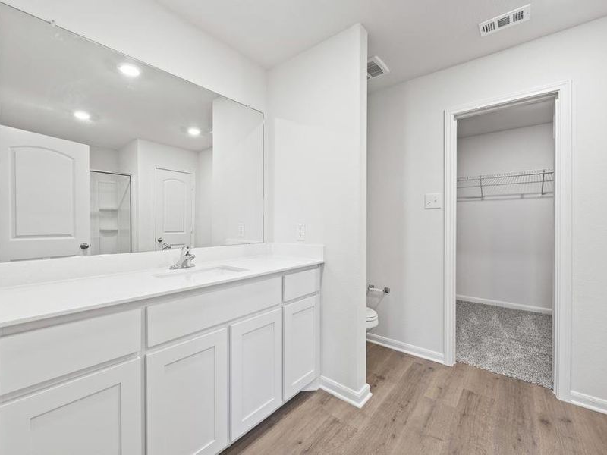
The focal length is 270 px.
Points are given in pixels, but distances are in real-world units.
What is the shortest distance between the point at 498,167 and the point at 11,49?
463 centimetres

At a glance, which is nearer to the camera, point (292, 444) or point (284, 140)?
point (292, 444)

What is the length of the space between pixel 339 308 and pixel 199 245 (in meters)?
1.03

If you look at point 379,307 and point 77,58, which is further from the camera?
point 379,307

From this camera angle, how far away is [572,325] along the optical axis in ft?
5.65

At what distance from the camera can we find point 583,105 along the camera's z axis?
170 centimetres

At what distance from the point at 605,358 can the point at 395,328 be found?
4.28 feet

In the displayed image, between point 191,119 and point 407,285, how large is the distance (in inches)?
84.6

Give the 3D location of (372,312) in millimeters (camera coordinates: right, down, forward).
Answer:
(572, 712, 2276)

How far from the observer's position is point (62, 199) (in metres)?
1.28

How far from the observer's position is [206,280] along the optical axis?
1246 millimetres

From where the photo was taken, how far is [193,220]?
5.99ft

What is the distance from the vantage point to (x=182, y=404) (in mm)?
1146

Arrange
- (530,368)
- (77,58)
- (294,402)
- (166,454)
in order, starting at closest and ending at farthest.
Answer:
(166,454) < (77,58) < (294,402) < (530,368)

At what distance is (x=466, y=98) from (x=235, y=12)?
5.80 feet

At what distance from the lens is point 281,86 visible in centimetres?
218

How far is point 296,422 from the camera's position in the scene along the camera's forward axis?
5.16 feet

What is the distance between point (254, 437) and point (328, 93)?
7.01 ft

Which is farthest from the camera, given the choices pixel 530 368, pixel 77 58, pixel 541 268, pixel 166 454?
pixel 541 268

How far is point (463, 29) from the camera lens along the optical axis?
1776mm

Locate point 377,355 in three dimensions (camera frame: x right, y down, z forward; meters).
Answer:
(0.64, 1.11, 2.37)

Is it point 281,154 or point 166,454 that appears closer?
point 166,454

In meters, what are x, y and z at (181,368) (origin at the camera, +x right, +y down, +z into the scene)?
(-0.51, 0.59, 1.15)
